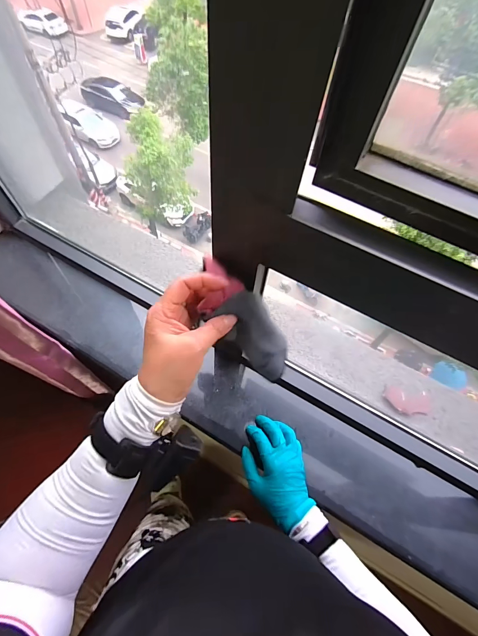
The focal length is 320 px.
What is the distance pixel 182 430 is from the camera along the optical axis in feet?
1.134

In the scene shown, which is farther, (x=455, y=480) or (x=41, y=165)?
(x=41, y=165)

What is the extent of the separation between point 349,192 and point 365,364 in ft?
1.507

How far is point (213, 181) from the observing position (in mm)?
290

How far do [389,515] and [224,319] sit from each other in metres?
0.442

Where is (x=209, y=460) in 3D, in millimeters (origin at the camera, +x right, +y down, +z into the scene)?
(-124, 579, 1326)

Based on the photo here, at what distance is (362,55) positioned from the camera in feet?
0.688

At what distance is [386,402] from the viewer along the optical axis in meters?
0.617

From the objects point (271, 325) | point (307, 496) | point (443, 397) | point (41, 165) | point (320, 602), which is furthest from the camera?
point (41, 165)

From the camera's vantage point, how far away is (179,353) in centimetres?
28.8

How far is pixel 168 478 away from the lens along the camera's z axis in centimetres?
131.0

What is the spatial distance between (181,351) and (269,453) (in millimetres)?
287

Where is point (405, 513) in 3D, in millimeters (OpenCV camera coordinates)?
(259, 305, 518)

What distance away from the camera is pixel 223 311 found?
12.77 inches

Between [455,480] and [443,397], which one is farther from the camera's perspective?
[443,397]

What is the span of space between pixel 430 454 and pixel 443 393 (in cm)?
14.1

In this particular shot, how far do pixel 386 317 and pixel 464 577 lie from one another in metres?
0.445

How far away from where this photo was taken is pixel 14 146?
0.648 metres

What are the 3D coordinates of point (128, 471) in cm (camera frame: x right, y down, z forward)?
(-10.5, 14.5, 30.6)

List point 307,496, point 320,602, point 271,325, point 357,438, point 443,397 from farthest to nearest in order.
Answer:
1. point 443,397
2. point 357,438
3. point 307,496
4. point 271,325
5. point 320,602

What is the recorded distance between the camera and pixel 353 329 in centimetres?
69.8

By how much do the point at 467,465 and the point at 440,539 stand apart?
12.5 cm
